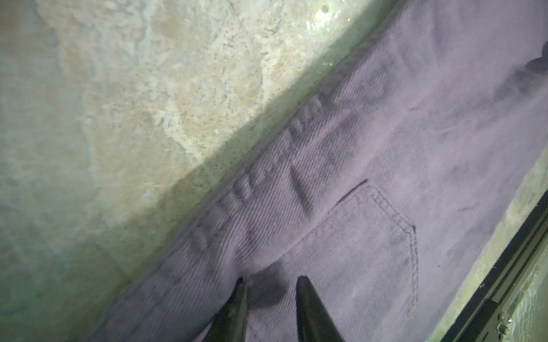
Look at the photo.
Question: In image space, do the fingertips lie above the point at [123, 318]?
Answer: yes

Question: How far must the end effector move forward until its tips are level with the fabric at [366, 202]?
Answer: roughly 0.031 metres

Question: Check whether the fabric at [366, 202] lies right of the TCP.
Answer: yes

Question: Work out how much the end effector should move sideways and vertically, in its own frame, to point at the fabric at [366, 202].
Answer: right 0.055 metres, then up 0.023 metres

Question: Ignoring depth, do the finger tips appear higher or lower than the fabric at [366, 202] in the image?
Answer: lower

